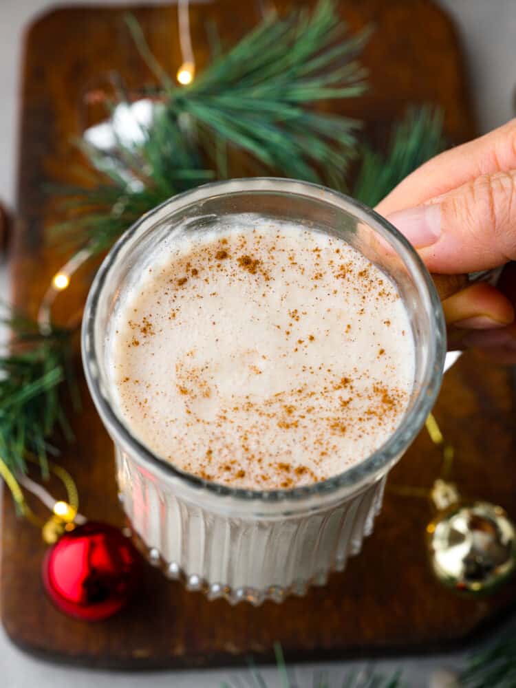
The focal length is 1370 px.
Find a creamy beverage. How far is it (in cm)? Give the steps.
Location: (262, 354)
Opposite edges: (107, 344), (413, 367)
Apparent size = sqrt((413 - 107)^2 + (367 - 344)^2) = 307 px
Actual size: about 7.5 cm
Depth = focal length * actual size / apparent size = 1370 * 7.5 / 307 = 33.5 cm
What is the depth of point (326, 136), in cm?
45.0
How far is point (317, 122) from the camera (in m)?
0.44
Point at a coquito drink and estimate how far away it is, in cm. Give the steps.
Location: (261, 381)
Opposite edges: (233, 601), (281, 181)
Apparent size = sqrt((281 - 233)^2 + (601 - 181)^2) = 423 px
Actual size: about 10.4 cm
Depth = focal length * actual size / apparent size = 1370 * 10.4 / 423 = 33.7 cm
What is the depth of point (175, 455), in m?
0.33
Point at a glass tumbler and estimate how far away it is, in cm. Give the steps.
Location: (257, 519)
Opposite edges: (237, 601), (281, 181)
Apparent size = sqrt((281 - 237)^2 + (601 - 181)^2) = 422 px
Actual size: about 10.5 cm
Depth = focal length * actual size / apparent size = 1370 * 10.5 / 422 = 34.1 cm
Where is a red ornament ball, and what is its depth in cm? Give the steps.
Location: (91, 571)
Opposite edges: (55, 604), (128, 539)
Apparent size = sqrt((128 - 55)^2 + (604 - 539)^2) = 98 px
Actual size: about 2.8 cm
Depth = focal length * actual size / apparent size = 1370 * 2.8 / 98 = 39.1 cm
